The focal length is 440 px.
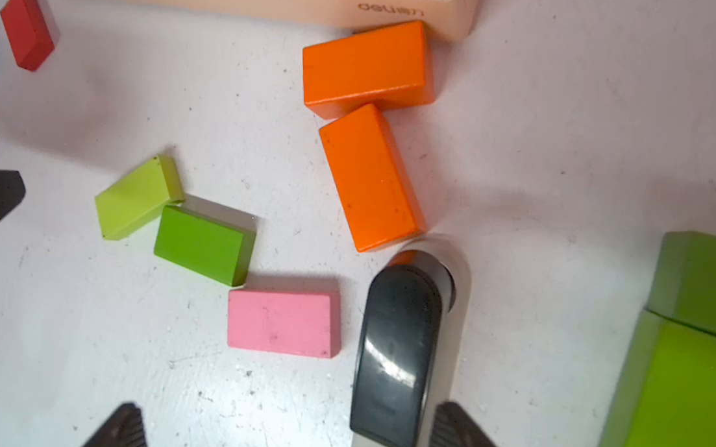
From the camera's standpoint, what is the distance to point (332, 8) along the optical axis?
212mm

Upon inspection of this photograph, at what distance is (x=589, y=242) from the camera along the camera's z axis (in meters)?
0.21

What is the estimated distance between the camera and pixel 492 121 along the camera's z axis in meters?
0.22

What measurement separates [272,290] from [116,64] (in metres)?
0.20

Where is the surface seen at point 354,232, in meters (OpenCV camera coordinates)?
(-0.003, 0.003, 0.206)

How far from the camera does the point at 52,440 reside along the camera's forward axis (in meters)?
0.29

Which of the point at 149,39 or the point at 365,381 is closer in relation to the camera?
the point at 365,381

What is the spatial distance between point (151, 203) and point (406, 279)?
0.17 metres

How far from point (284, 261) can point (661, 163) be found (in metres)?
0.18

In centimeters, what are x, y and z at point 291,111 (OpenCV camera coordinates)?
(-4.1, -6.2, 24.9)

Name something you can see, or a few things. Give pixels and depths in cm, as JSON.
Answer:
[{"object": "stapler", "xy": [399, 355], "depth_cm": 16.8}, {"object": "red block", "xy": [26, 28], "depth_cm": 30.4}]

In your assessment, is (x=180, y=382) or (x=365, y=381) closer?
(x=365, y=381)

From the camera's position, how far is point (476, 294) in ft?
0.71

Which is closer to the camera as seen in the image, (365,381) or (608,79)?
(365,381)

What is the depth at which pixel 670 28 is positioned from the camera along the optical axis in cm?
20.1

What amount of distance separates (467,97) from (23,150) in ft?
1.11

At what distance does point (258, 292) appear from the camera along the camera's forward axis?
233 mm

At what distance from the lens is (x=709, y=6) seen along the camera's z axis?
0.647ft
